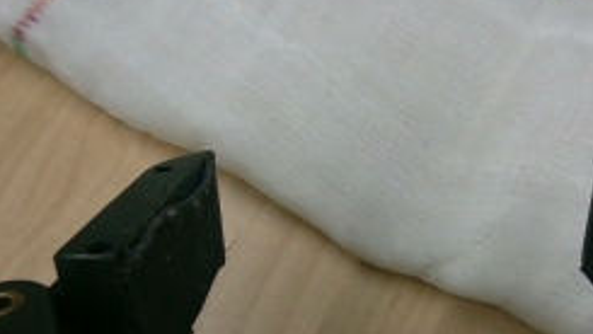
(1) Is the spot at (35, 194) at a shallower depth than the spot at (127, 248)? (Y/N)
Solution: N
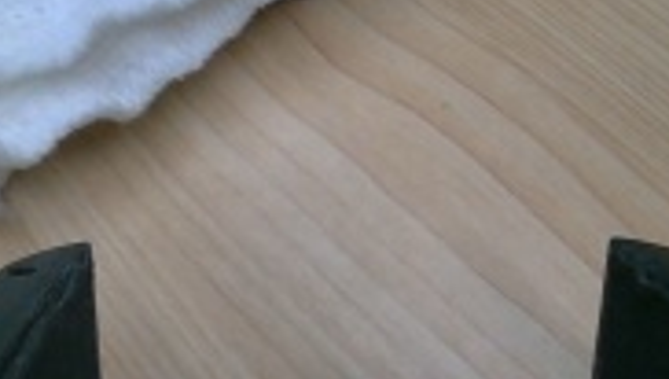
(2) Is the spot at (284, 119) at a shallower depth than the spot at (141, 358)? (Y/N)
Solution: N
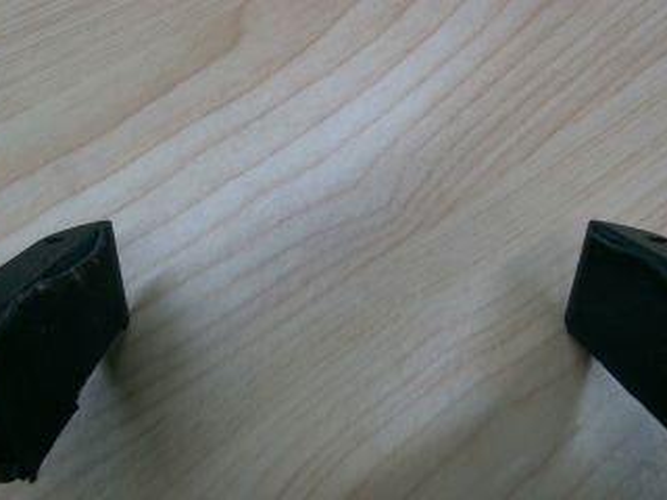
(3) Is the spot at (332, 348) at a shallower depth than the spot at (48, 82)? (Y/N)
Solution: Y
